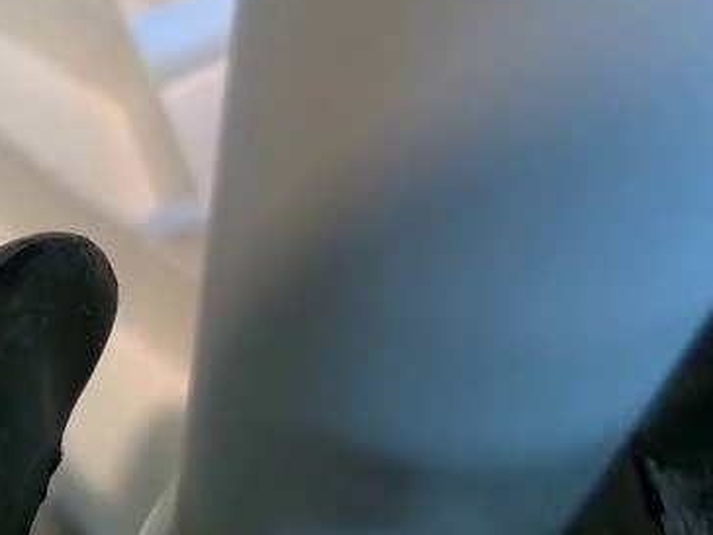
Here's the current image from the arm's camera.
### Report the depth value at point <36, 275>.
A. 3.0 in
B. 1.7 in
A.

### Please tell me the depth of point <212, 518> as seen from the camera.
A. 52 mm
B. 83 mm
B.

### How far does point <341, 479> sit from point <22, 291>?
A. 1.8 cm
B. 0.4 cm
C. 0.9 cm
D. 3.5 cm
D.

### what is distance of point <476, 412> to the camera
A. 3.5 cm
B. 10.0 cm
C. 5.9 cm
C.

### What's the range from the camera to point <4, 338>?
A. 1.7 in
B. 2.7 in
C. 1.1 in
B.

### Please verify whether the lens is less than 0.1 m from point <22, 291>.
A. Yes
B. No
A.

